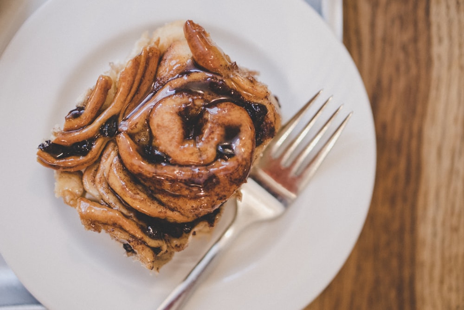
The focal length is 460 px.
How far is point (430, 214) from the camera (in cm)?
27.9
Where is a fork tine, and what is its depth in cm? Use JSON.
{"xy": [321, 154], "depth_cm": 24.3}
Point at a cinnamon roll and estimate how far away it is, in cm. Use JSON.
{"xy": [161, 143], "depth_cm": 20.2}
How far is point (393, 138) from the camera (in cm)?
27.9
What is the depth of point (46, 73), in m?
0.243
